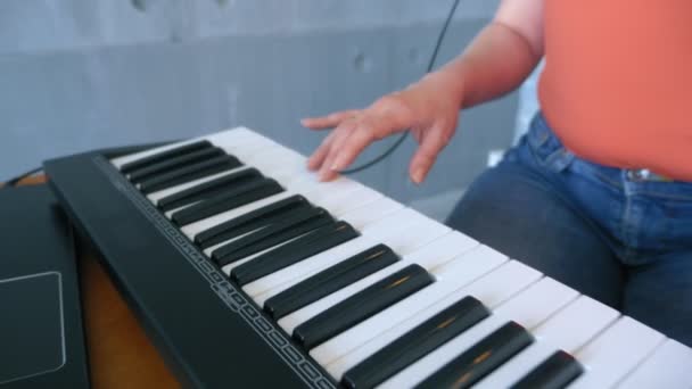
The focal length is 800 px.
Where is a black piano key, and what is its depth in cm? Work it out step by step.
Position in the image: (362, 305)
Endpoints: (296, 340), (426, 271)
Span in the image = sqrt((426 - 296)^2 + (340 - 271)^2) = 147 px
Actual span ≈ 7.5 cm
Distance = focal length * actual span / span in the image = 800 * 7.5 / 147 = 40.8 cm
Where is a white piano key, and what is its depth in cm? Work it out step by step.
Position in the image: (385, 238)
Endpoints: (255, 297), (474, 240)
Span in the image = sqrt((474 - 255)^2 + (297 - 240)^2) = 226 px
Actual span ≈ 13.0 cm
Distance = focal length * actual span / span in the image = 800 * 13.0 / 226 = 46.0 cm
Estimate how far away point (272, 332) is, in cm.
40.1
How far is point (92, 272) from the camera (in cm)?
49.7
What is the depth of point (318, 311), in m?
0.411
